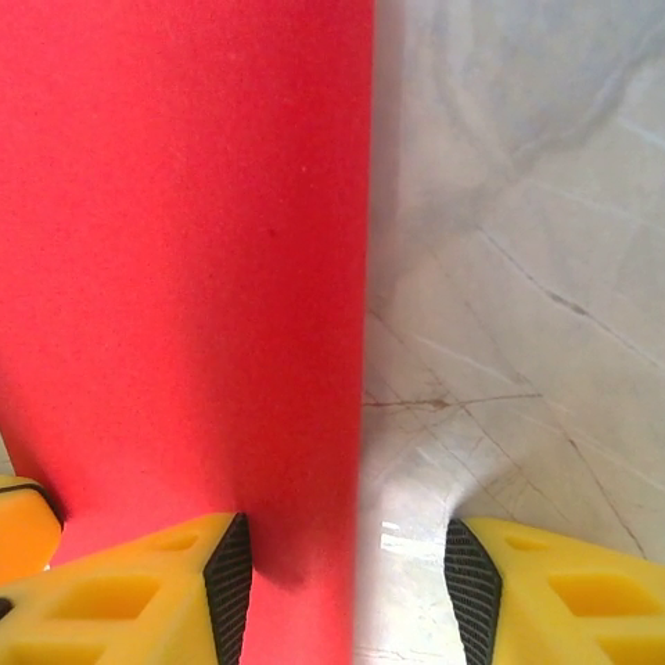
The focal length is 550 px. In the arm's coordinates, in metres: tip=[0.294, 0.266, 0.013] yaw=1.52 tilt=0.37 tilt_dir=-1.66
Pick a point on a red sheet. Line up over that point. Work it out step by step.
Red sheet: pixel (137, 173)
Going straight down, the gripper lands at: (354, 533)
Error right in the image ~ -0.032 m
Error up in the image ~ 0.059 m
Image right, in the arm's axes = (cos(yaw), sin(yaw)) = (cos(1.52), sin(1.52)) = (0.051, 0.999)
Image up, in the arm's axes = (-sin(yaw), cos(yaw)) = (-0.999, 0.051)
Move = error right * image right + error up * image up = -0.032 * (0.051, 0.999) + 0.059 * (-0.999, 0.051) = (-0.061, -0.029) m
Goal = tip + move = (0.294, 0.266) + (-0.061, -0.029) = (0.233, 0.237) m
Distance to move = sqrt((-0.061)**2 + (-0.029)**2) = 0.068 m
Lined up already (within 0.02 m)? 0.068 >= 0.02, so no
